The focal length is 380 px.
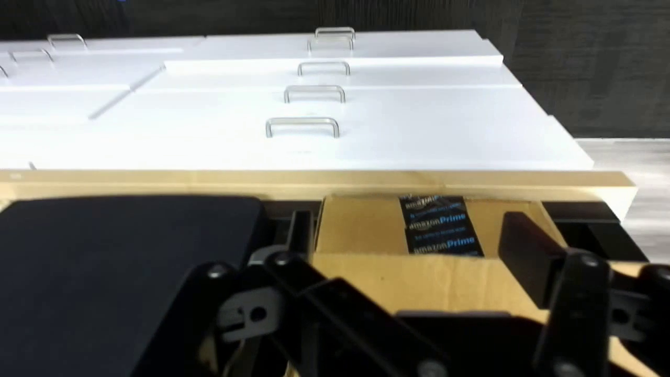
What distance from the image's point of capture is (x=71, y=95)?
31.25 inches

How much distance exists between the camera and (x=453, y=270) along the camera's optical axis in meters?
0.306

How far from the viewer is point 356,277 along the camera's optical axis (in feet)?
1.031

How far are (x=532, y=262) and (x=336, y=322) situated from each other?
0.087m

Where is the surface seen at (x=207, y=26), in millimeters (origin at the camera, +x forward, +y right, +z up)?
(1241, -419, 528)

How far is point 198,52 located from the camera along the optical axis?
999mm

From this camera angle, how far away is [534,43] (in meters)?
1.191

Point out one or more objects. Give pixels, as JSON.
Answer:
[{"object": "dark printed label", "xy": [442, 224]}]

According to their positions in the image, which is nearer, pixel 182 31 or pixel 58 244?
pixel 58 244

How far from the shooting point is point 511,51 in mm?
1211

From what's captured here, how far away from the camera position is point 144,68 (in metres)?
0.916

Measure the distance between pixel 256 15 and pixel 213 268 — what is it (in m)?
1.260

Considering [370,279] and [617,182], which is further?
[617,182]

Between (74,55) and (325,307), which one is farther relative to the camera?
(74,55)

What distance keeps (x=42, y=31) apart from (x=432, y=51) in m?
1.294

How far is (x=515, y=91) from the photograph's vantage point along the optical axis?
0.705 m

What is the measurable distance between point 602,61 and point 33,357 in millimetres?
1503

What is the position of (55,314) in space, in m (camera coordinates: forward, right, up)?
(0.326, -0.238, -0.106)
